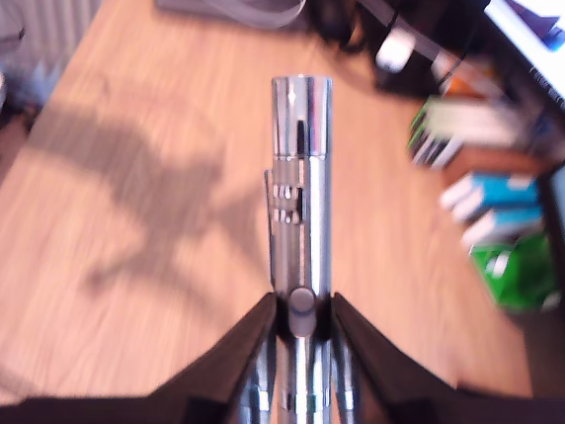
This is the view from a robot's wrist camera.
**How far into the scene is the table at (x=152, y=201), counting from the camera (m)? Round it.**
0.44 m

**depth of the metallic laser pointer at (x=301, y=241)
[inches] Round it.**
5 in

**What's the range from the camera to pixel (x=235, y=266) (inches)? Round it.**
17 in

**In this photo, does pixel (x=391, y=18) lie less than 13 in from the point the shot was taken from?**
no

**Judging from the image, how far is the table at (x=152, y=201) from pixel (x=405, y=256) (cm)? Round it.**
28 cm

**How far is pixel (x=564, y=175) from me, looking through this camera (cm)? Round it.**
43 cm

